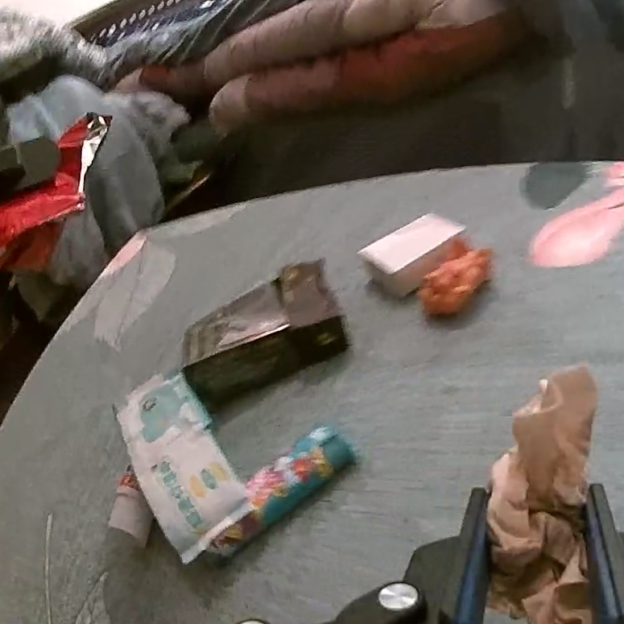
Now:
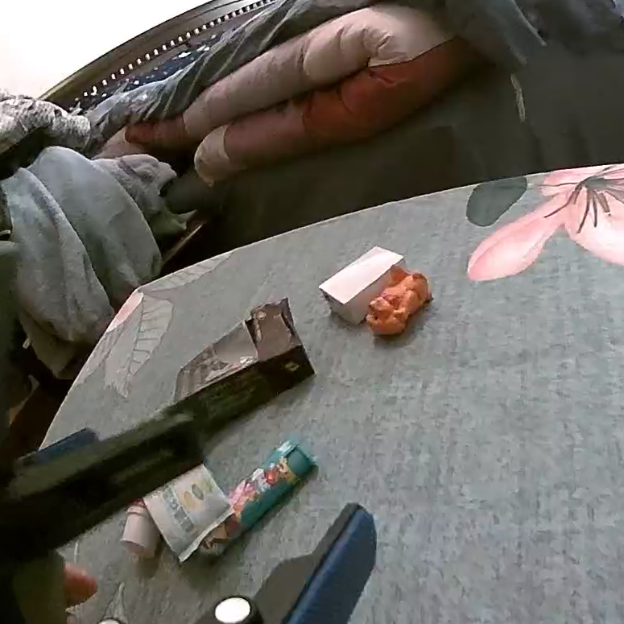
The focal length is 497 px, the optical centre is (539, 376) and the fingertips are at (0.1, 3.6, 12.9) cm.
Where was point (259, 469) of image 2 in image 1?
[286, 456]
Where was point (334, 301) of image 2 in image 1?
[377, 269]
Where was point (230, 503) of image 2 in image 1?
[248, 496]
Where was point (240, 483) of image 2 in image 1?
[260, 471]
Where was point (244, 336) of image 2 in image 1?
[268, 298]
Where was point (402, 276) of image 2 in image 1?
[464, 250]
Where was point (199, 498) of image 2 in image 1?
[210, 487]
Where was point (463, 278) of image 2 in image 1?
[526, 261]
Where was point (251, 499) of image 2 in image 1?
[276, 493]
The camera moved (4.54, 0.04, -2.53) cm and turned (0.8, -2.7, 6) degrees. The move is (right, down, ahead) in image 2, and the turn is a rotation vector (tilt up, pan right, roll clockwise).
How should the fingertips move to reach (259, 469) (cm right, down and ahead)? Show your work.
In image 1: (286, 456)
Lens distortion: too large to triangulate
Estimated depth ≈ 20.7 cm
Right of the camera ≈ -13.4 cm
Down from the camera ≈ 4.4 cm
Offset = (right, down, depth) - fingertips = (-13.4, 4.4, 20.7) - (0.1, 3.6, 12.9) = (-13.5, 0.8, 7.8) cm
Between the fingers? no
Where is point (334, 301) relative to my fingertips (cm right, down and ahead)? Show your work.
In image 1: (377, 269)
Lens distortion: too large to triangulate
Estimated depth ≈ 28.1 cm
Right of the camera ≈ -12.5 cm
Down from the camera ≈ -4.5 cm
Offset = (right, down, depth) - fingertips = (-12.5, -4.5, 28.1) - (0.1, 3.6, 12.9) = (-12.6, -8.1, 15.2) cm
Between the fingers? no
